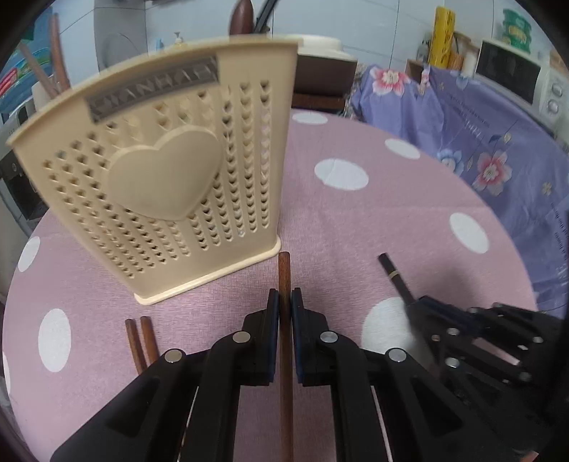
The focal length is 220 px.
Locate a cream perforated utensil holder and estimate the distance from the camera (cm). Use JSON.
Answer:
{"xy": [166, 199], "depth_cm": 9.5}

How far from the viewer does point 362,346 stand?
0.132m

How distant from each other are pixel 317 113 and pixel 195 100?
414 mm

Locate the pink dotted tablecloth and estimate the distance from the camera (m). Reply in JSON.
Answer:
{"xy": [356, 228], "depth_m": 0.206}

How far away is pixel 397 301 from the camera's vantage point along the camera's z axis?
0.155m

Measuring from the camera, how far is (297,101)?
1.799 feet

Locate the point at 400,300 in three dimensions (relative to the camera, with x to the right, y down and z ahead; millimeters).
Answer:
(94, 56, 155)

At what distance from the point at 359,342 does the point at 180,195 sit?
0.145m

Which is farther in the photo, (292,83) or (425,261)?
(425,261)

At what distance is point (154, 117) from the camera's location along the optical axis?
0.066m

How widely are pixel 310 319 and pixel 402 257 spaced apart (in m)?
0.139

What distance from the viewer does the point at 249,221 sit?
0.467ft

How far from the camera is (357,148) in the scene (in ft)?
1.043

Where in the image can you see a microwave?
(514,80)

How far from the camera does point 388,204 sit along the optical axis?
0.758ft

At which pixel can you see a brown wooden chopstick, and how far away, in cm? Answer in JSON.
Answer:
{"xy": [285, 274], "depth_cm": 13.2}

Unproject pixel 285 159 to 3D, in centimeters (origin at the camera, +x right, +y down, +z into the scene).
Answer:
(0.1, -9.5, 28.2)

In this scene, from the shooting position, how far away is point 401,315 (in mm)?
146

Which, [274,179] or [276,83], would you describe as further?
[274,179]

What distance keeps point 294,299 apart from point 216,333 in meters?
0.071

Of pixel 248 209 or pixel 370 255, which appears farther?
pixel 370 255
